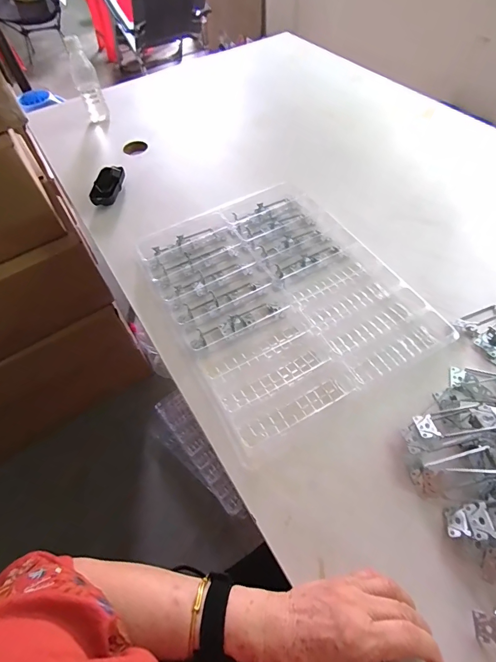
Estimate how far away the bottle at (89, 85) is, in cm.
86.2
